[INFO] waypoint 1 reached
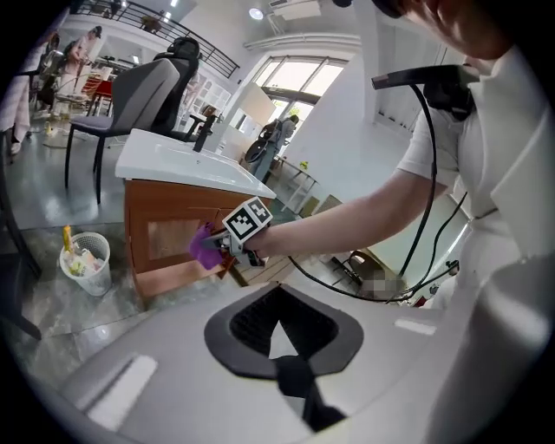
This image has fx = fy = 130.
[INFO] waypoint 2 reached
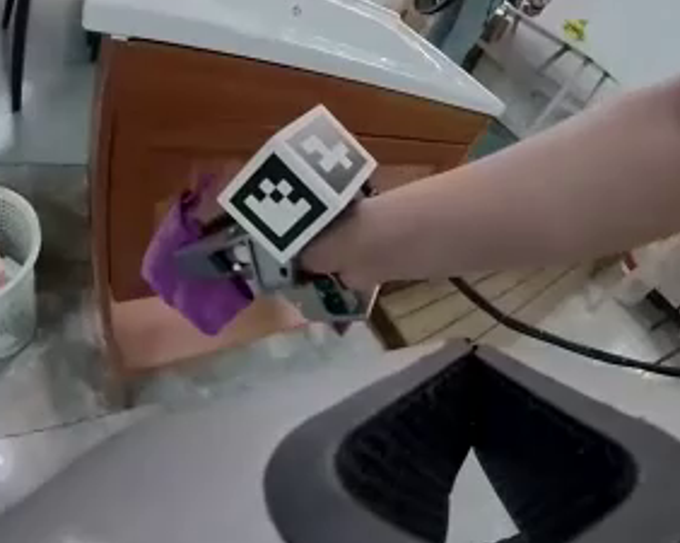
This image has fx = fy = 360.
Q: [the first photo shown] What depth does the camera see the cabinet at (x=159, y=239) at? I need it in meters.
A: 0.34
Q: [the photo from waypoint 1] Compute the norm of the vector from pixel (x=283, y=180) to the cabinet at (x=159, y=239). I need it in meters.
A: 2.75
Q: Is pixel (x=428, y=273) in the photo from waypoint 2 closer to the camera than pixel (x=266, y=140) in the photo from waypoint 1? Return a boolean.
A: true
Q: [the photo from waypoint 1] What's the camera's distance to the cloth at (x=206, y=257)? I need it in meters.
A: 0.33
